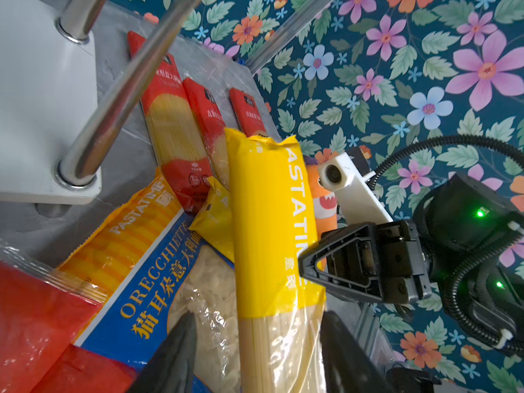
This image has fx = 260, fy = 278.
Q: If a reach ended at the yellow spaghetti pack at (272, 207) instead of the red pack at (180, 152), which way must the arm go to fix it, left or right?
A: left
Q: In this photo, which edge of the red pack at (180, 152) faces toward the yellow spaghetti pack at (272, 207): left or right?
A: right
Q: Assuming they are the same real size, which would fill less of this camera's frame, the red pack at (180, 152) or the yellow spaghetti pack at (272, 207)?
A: the red pack
